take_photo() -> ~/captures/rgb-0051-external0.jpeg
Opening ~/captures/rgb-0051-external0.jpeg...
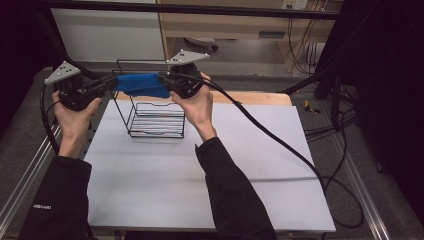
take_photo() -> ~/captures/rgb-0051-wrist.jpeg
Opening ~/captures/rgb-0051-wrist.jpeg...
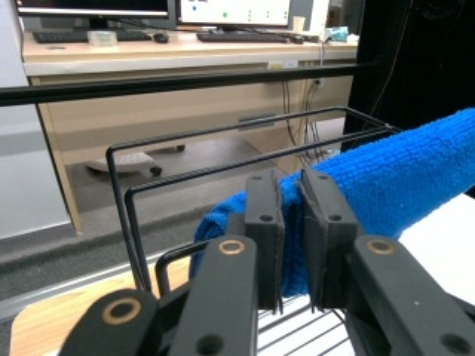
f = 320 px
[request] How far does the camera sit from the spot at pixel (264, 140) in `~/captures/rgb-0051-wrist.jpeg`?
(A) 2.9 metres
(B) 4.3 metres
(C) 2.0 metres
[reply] (C)
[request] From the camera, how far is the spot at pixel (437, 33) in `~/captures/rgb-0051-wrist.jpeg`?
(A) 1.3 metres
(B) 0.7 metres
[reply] (A)
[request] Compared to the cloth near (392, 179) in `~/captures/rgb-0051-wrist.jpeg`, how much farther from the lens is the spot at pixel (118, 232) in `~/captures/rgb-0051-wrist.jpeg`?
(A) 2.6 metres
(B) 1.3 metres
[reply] (B)
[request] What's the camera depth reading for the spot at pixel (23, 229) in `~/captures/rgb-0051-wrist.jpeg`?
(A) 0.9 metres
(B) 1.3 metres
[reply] (B)
